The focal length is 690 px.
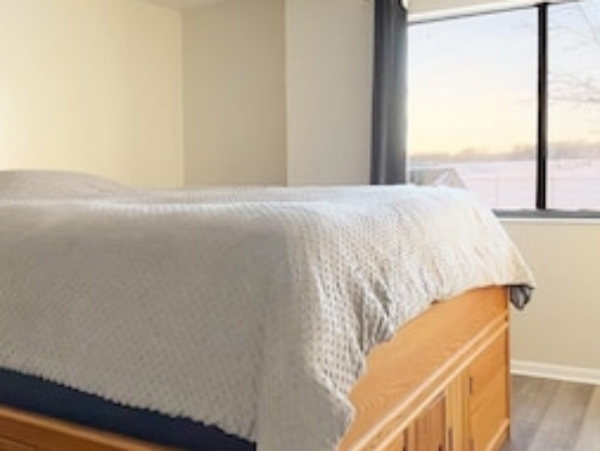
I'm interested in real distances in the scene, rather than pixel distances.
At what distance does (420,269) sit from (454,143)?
237 cm

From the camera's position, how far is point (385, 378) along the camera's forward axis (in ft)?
5.10

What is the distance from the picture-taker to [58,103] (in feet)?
12.8

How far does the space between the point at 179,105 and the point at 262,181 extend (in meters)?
0.83

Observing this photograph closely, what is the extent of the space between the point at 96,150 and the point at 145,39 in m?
0.87

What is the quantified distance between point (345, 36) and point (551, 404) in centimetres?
231

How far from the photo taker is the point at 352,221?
4.84 ft

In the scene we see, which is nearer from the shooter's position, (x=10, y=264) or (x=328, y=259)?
(x=328, y=259)

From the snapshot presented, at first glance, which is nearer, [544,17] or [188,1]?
[544,17]

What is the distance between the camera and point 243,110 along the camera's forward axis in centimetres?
460

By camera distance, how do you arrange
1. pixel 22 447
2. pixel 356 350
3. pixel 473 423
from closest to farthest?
1. pixel 356 350
2. pixel 22 447
3. pixel 473 423

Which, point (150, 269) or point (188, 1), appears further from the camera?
point (188, 1)

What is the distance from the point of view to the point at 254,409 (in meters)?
1.24

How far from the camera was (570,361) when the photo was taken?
11.6 feet

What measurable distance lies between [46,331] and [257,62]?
3251mm

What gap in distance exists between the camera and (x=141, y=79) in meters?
4.50

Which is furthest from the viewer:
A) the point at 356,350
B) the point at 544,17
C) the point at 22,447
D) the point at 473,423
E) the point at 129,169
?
the point at 129,169

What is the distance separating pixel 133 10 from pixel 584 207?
2.94 m

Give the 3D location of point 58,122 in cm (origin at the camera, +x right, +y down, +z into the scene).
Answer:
(-138, -58, 391)

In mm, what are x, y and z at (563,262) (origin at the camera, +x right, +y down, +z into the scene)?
(1351, 197, 3568)

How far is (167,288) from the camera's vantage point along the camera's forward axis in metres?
1.38

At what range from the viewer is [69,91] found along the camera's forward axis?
398 centimetres

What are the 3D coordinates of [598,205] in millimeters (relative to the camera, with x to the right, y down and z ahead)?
(1526, -95, 3576)
